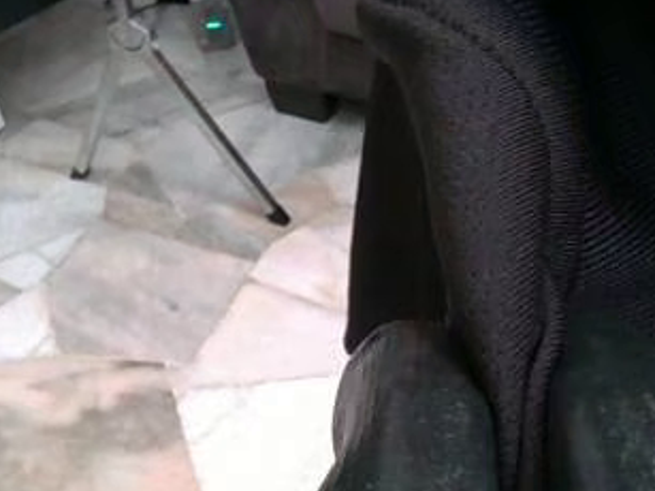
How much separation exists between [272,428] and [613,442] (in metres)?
1.044

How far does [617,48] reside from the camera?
94 millimetres

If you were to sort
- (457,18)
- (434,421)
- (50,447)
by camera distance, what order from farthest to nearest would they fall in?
(50,447), (457,18), (434,421)

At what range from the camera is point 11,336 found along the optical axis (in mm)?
1262

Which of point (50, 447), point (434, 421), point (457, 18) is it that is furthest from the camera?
point (50, 447)

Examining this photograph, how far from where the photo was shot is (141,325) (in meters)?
1.247

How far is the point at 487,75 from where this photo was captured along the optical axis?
0.084 metres

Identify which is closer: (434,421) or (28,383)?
(434,421)

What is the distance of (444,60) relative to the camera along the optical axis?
8.5cm

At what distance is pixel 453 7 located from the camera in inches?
3.48

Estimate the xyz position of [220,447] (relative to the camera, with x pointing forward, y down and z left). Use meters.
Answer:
(1.066, 0.247, 0.129)

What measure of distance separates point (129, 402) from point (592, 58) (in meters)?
1.106

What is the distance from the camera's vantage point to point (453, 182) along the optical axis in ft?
0.261

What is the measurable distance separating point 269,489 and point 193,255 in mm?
458

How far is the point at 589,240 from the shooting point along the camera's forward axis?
0.098 m

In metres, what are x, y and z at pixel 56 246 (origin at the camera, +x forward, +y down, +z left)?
(1.403, 0.003, 0.417)

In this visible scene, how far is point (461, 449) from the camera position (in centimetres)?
6.3

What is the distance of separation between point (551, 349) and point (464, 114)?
2.4cm

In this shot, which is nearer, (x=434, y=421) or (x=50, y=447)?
(x=434, y=421)

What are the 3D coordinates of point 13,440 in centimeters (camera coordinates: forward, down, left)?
(111.4, 24.5, 38.8)

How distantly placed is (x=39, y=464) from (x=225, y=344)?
0.900 ft
